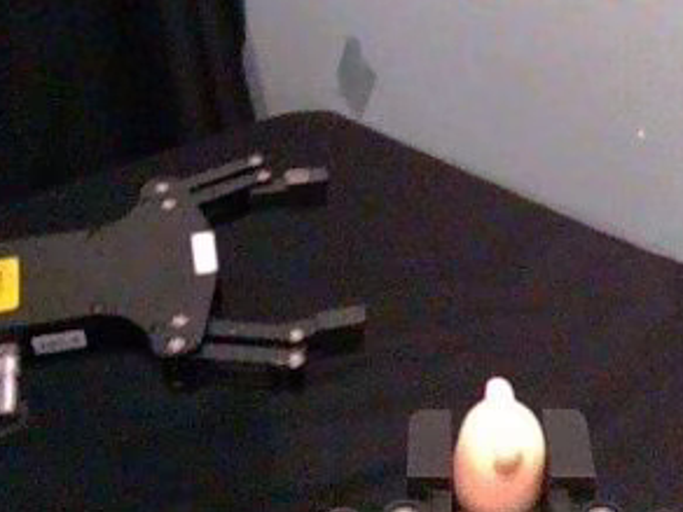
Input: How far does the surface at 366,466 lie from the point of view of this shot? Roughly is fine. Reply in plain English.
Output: The surface at 366,466 sits about 45cm away.
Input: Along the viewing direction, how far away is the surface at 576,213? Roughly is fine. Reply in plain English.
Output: The camera is 62cm from the surface at 576,213.
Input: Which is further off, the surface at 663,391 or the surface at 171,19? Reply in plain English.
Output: It's the surface at 171,19.
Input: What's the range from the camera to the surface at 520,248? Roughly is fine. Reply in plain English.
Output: That's 59cm.
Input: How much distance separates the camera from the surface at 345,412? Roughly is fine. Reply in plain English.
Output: Maybe 48cm.
